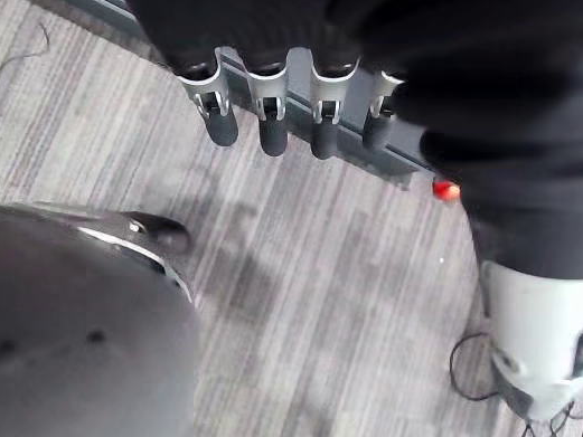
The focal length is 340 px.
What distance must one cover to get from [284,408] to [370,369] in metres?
0.189

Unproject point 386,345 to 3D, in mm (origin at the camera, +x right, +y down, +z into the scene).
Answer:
(199, 266, 690)

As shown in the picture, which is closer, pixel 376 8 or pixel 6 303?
pixel 376 8

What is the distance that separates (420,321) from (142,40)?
2.433 feet

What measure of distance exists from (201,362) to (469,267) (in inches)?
23.74

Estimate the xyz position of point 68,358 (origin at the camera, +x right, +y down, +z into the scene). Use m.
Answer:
(-0.071, 0.045, 0.112)

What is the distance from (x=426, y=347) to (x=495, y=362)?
683 millimetres

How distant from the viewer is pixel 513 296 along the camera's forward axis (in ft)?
0.277

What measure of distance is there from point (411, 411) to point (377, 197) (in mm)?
465

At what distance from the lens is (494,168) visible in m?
0.064

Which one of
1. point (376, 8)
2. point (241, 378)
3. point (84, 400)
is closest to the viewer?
point (376, 8)

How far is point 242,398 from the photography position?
604 millimetres

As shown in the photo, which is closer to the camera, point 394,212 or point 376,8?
point 376,8

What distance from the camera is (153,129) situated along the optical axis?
1.928ft

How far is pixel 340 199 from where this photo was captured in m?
0.675

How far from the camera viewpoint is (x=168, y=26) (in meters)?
0.086

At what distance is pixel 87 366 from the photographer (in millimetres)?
118

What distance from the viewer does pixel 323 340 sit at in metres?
0.652

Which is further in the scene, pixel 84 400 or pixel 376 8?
pixel 84 400

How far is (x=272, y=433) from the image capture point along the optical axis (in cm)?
61.5

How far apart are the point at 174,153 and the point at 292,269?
11.53 inches

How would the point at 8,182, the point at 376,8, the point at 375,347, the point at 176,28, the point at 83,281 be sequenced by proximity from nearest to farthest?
the point at 376,8 < the point at 176,28 < the point at 83,281 < the point at 8,182 < the point at 375,347

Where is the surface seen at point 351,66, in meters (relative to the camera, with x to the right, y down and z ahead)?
(0.023, -0.056, 0.127)
